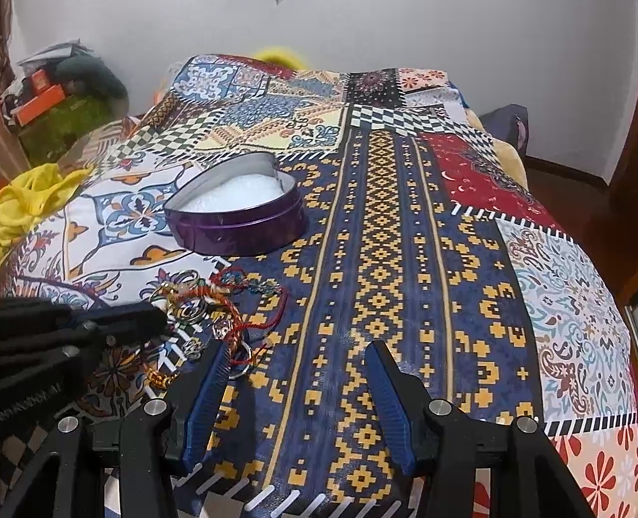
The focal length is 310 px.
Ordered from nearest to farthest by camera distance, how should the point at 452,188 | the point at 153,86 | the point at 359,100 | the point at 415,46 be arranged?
the point at 452,188 < the point at 359,100 < the point at 415,46 < the point at 153,86

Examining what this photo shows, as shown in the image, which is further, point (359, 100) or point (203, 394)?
point (359, 100)

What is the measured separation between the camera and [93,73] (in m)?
1.083

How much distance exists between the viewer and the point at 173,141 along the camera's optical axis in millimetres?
334

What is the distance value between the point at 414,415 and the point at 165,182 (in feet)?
0.975

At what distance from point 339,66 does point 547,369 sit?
1.473 metres

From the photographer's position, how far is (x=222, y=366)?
94 millimetres

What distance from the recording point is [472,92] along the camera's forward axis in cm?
121.8

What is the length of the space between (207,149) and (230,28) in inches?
50.40

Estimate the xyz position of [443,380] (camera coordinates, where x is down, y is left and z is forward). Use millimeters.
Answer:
(53, -57, 123)

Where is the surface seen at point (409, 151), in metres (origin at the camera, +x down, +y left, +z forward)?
(-0.106, -0.090, 0.282)

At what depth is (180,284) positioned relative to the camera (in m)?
0.188

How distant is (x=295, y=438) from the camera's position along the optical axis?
4.34 inches

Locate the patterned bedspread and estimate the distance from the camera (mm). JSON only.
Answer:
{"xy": [378, 252], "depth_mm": 186}

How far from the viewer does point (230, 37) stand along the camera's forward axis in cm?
114.8

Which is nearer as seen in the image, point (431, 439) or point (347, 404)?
point (431, 439)

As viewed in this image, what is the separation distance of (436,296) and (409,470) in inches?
4.10

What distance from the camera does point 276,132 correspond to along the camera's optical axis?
326 mm
